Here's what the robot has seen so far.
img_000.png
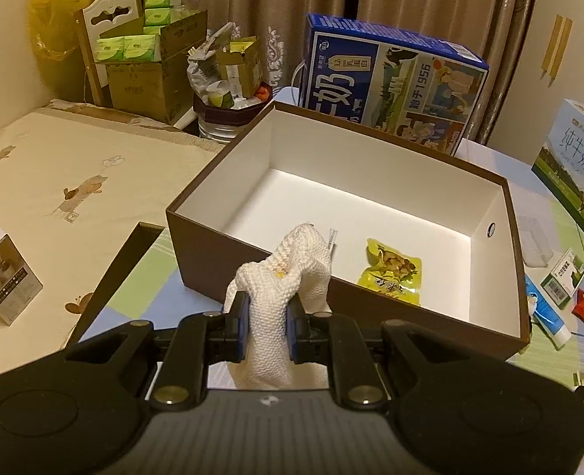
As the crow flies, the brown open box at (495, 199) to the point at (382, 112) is 20.9 cm.
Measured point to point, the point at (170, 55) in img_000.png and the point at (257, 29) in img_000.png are 70.6 cm apart.
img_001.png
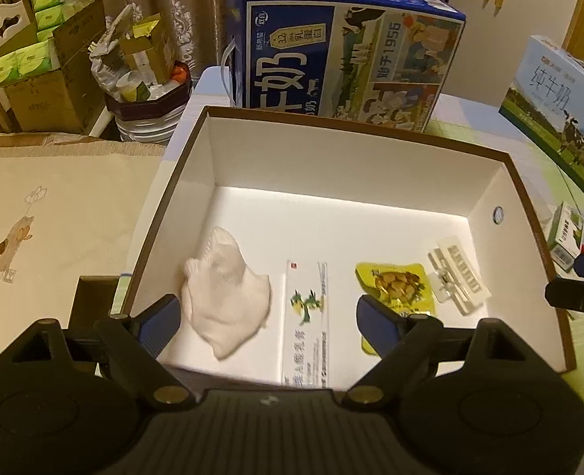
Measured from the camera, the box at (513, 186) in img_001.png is 30.0 cm away.
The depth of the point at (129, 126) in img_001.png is 93.4 cm.
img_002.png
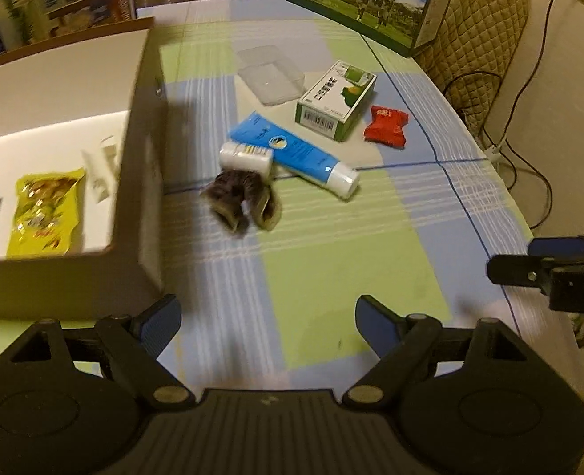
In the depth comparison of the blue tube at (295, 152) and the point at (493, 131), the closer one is the blue tube at (295, 152).
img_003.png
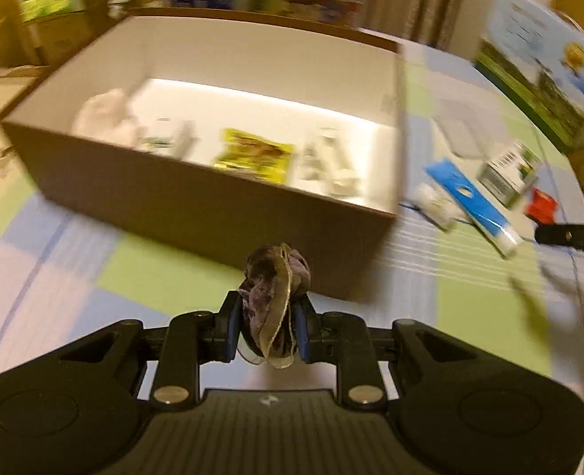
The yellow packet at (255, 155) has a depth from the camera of 32.3 cm.
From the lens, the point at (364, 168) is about 34.8 cm away.
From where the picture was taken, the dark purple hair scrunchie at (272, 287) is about 13.1 cm away.
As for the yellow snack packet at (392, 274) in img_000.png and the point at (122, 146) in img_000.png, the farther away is the point at (122, 146) in img_000.png.
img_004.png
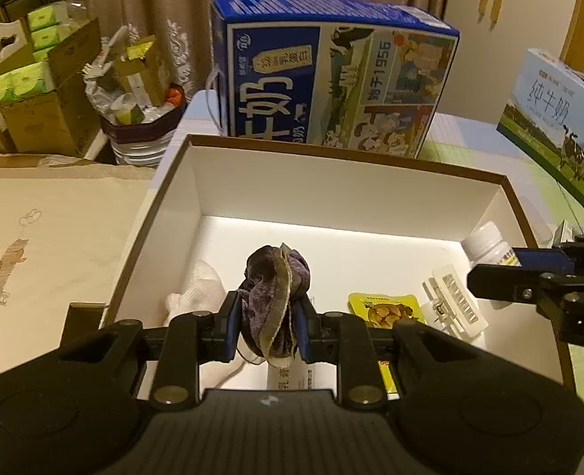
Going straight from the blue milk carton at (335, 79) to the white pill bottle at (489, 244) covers 23.9 cm.
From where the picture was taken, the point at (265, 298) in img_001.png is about 30.0 cm away.
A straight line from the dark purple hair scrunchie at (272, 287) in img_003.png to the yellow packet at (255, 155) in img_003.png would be 22.0 cm long.
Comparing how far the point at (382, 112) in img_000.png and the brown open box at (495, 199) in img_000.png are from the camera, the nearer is the brown open box at (495, 199) in img_000.png.
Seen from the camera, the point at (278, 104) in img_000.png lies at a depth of 42.8 cm.
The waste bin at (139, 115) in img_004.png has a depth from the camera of 88.5 cm.
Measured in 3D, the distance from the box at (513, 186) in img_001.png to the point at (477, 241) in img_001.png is 9.4 cm.
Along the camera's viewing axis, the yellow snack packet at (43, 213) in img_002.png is 24.1 cm out.
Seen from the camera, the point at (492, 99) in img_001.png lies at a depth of 83.7 cm.
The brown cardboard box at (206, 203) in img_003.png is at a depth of 20.4 cm.
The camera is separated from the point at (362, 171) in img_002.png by 33.0 cm.
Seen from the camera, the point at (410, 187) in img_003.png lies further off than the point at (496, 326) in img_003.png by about 8.2 cm.
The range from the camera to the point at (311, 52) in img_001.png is 30.6 cm.
